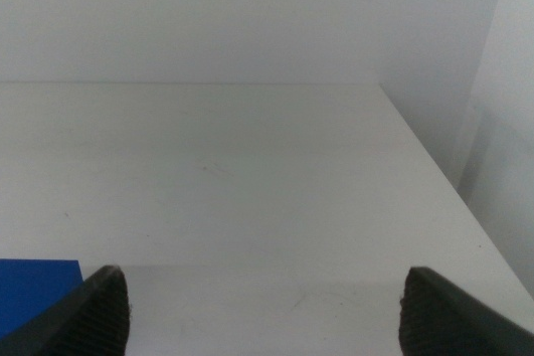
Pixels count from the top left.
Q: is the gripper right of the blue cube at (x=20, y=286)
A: Yes
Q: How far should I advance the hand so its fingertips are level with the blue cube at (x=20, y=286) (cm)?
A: 11.1 cm
